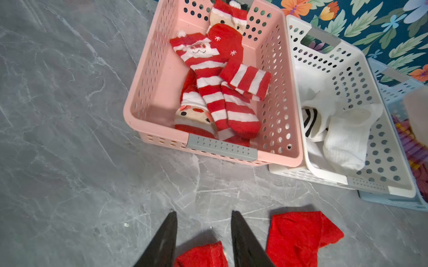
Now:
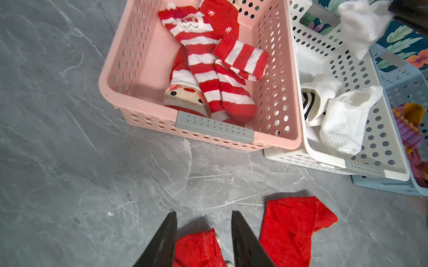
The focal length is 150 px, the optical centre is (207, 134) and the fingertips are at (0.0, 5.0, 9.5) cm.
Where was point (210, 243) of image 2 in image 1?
[218, 256]
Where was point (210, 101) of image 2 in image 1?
[217, 120]
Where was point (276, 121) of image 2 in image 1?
[279, 138]
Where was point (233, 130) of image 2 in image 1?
[238, 150]
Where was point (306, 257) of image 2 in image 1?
out of view
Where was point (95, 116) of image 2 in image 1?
[115, 135]
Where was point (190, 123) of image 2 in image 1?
[199, 144]
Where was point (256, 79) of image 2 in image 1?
[259, 99]
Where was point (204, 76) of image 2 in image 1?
[211, 97]
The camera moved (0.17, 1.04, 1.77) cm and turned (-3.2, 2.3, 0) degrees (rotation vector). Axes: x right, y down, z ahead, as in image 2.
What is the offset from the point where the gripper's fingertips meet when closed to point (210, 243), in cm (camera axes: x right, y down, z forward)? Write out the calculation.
Match in image 1: (218, 256)
Lens distortion: small
Without the rotation = (218, 256) rotated by (3.2, -2.3, 0) degrees = (212, 242)
Disparity in x = 212 − 210 = 2 px, too small to triangulate
Depth ≈ 17.6 cm
Right of the camera ≈ 0.5 cm
Down from the camera ≈ 12.1 cm
From the fingertips = (right, down, depth) − fingertips = (0.5, 12.1, 17.6) − (0.0, 5.0, 9.5) = (0.5, 7.1, 8.1) cm
Would closing now pinch that exact spot? no
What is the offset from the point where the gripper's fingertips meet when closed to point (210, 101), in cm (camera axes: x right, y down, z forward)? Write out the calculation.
Match in image 1: (217, 120)
Lens distortion: small, but non-square pixels can throw off triangulation
Depth ≈ 20.4 cm
Right of the camera ≈ 0.5 cm
Down from the camera ≈ -4.2 cm
From the fingertips = (right, down, depth) − fingertips = (0.5, -4.2, 20.4) − (0.0, 5.0, 9.5) = (0.5, -9.2, 10.9) cm
Would closing now pinch that exact spot? no
